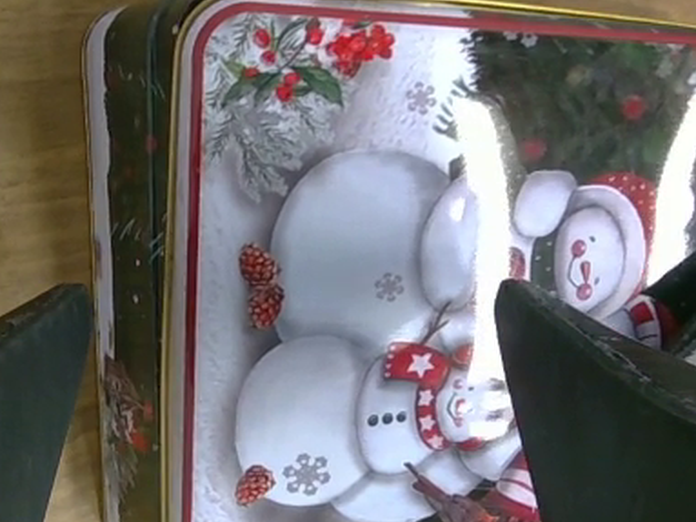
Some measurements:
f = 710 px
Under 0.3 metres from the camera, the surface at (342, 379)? Yep
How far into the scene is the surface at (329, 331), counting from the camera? 0.16 metres
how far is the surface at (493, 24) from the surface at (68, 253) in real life 0.13 metres
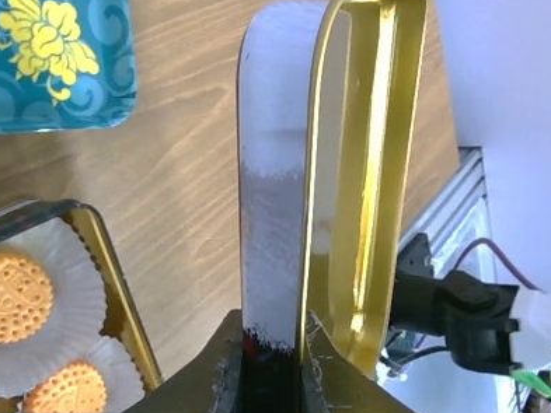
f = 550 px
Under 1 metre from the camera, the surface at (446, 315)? Yep
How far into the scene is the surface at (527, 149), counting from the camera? 0.76 metres
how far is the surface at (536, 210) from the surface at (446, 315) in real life 0.35 metres
